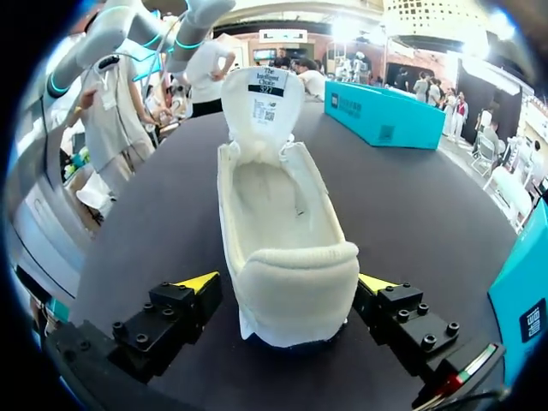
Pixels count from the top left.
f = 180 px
true distance the point at (x=376, y=259) to the point at (x=307, y=105): 78.9 cm.
the point at (x=139, y=147) camera depth: 66.8 cm.
the point at (x=181, y=105) z-depth: 298.2 cm.
the point at (x=307, y=105) depth from viewpoint: 74.7 cm.
the point at (x=359, y=211) distance from viewpoint: 23.8 cm.
viewer distance to the point at (x=211, y=283): 9.3 cm.
distance from camera to the point at (x=376, y=259): 18.2 cm.
camera depth of the point at (x=187, y=139): 49.3 cm.
